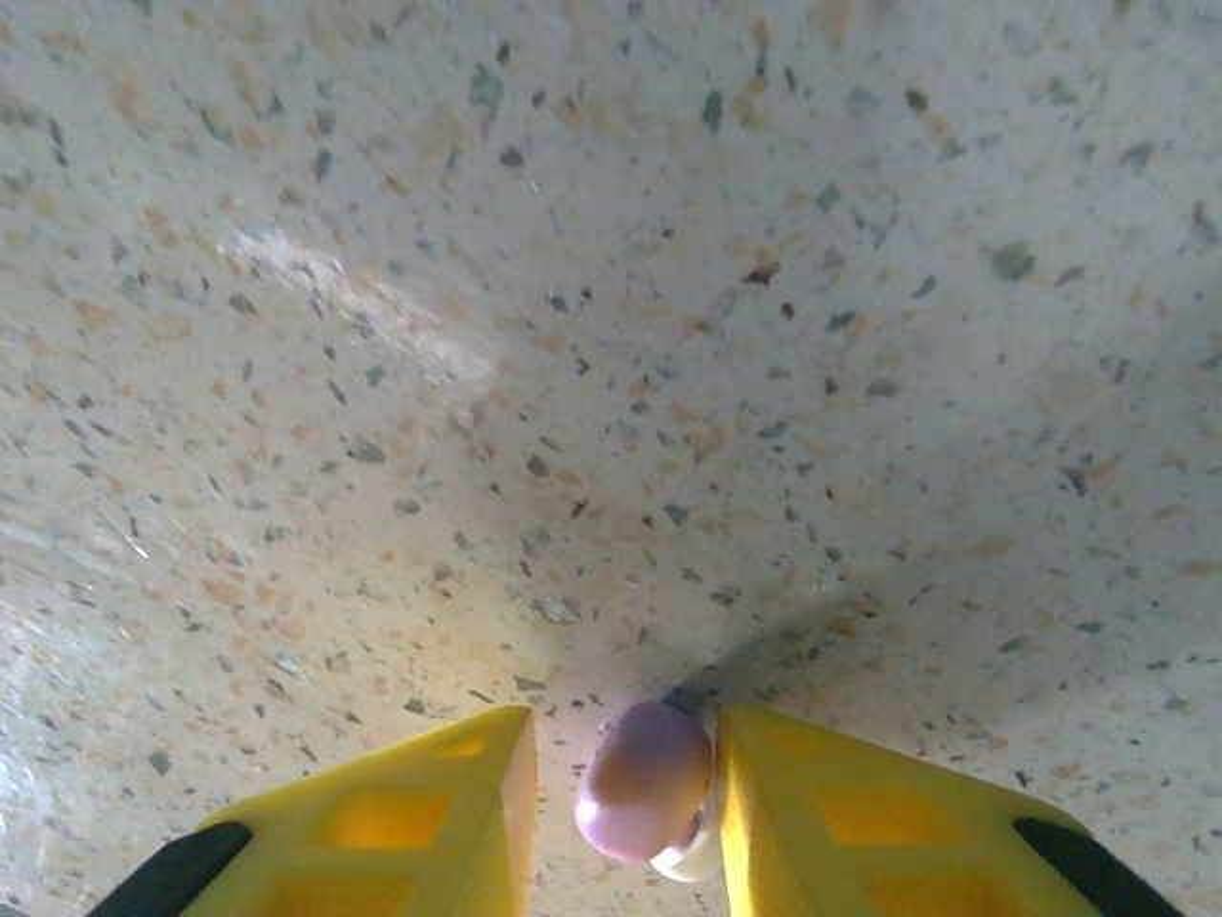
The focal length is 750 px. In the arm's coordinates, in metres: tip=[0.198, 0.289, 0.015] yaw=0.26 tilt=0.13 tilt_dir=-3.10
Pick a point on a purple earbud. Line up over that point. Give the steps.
Purple earbud: at (646, 780)
Going straight down, the gripper lands at: (624, 743)
Offset right in the image: about 0.003 m
Offset up in the image: about -0.002 m
Image right, in the arm's axes = (cos(yaw), sin(yaw)) = (cos(0.26), sin(0.26)) = (0.966, 0.257)
Image up, in the arm's axes = (-sin(yaw), cos(yaw)) = (-0.257, 0.966)
Move = offset right * image right + offset up * image up = 0.003 * (0.966, 0.257) + (-0.002) * (-0.257, 0.966) = (0.003, -0.001) m
New position = tip + move = (0.198, 0.289) + (0.003, -0.001) = (0.201, 0.288) m
Length of the move = sqrt(0.003^2 + (-0.001)^2) = 0.003 m
Lined up already (within 0.02 m)? 0.003 < 0.02, so yes
